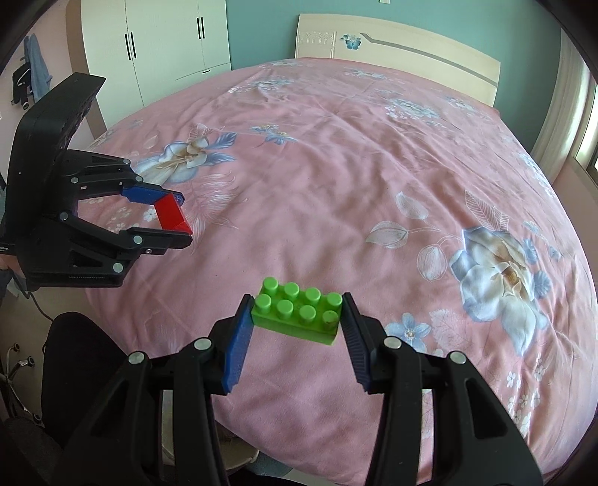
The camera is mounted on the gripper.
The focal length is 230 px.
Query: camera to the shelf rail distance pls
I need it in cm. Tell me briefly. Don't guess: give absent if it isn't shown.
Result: absent
